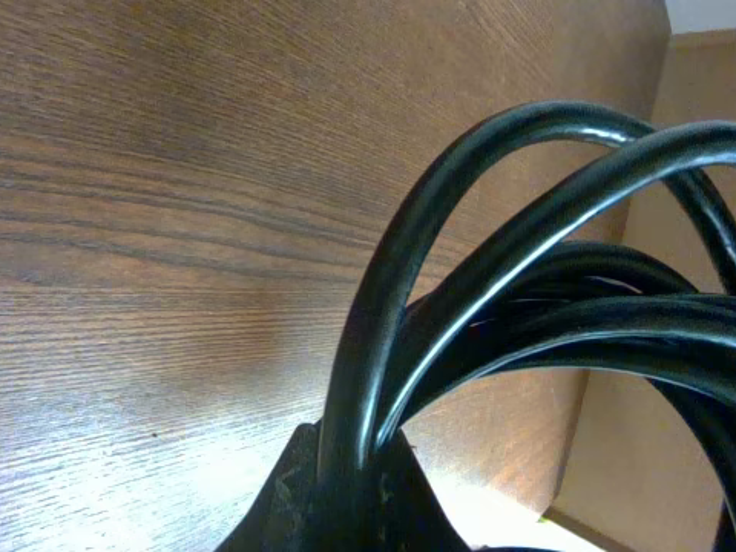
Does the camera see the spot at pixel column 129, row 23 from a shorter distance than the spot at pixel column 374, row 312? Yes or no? No.
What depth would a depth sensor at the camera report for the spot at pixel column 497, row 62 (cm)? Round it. 35
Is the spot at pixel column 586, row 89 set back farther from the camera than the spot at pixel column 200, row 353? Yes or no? Yes.
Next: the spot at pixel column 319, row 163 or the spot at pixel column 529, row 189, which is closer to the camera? spot at pixel column 319, row 163
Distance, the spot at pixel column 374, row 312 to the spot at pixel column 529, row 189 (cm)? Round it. 41
